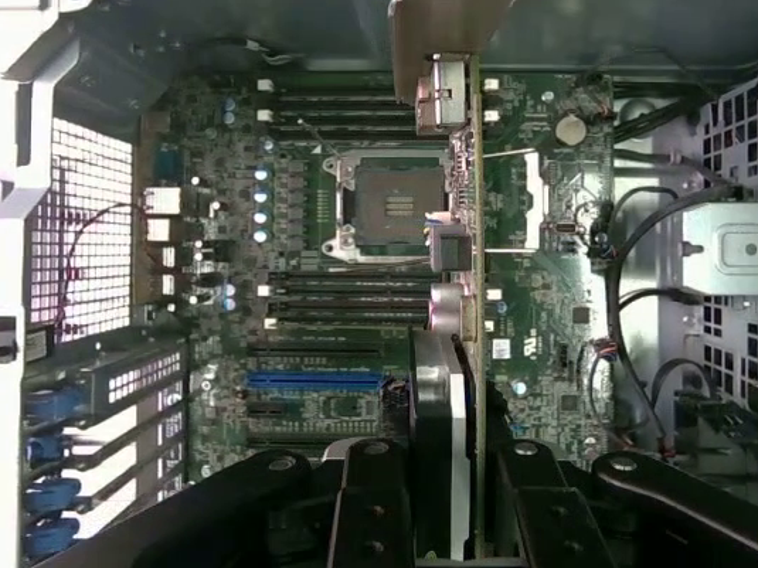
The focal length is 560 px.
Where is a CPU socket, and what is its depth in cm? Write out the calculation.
Position in the image: (388, 199)
Opposite edges: (383, 150), (383, 262)
Apparent span = 262 - 150 = 112 px
Actual span ≈ 7.5 cm
Distance from the camera = focal length × actual span / apparent span = 560 × 7.5 / 112 = 37.5 cm
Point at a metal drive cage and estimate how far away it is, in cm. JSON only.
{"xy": [757, 248], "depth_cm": 29.0}
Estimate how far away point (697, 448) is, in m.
0.299
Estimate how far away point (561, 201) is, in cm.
36.9
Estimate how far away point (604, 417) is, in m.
0.367
